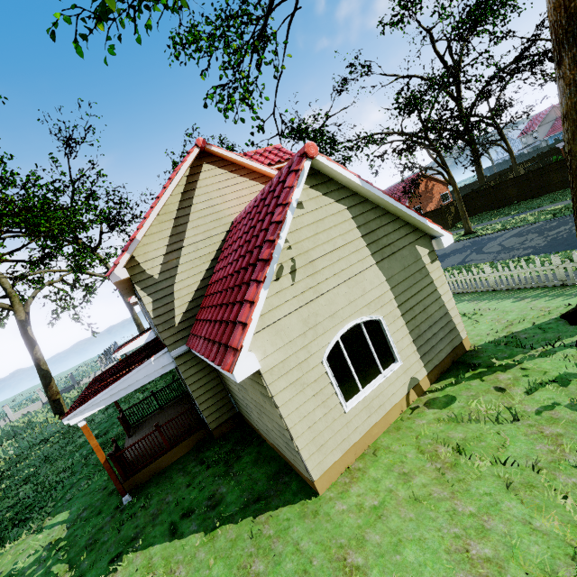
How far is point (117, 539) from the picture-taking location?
7.29m

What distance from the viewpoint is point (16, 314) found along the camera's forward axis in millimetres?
22750

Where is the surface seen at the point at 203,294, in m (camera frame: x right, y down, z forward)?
(-2.96, 0.20, 10.03)

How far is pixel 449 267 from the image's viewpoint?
16.8 meters

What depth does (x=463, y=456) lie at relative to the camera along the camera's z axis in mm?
5316

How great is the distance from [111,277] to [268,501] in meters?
7.33

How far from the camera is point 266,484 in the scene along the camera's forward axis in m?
6.84

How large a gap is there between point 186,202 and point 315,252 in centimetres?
599

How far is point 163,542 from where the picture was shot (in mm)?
6559

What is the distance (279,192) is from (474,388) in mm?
6468

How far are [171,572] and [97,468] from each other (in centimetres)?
829

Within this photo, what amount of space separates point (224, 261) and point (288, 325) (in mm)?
4194

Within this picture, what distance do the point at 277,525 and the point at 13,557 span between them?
8.99 meters

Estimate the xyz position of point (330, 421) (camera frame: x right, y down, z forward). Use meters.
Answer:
(0.89, 2.81, 6.11)

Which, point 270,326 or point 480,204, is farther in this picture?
point 480,204

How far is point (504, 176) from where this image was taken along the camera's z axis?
112ft

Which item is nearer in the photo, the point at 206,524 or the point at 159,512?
the point at 206,524

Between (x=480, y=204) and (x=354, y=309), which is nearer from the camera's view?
(x=354, y=309)

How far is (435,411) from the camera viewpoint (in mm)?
6668

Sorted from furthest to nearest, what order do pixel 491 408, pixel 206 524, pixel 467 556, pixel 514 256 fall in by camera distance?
1. pixel 514 256
2. pixel 206 524
3. pixel 491 408
4. pixel 467 556

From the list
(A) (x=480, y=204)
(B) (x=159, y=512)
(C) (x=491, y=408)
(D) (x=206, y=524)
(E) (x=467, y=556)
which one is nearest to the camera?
(E) (x=467, y=556)

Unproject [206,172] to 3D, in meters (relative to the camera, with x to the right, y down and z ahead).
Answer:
(-2.99, -4.20, 10.45)

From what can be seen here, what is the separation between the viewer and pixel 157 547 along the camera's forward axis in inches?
256
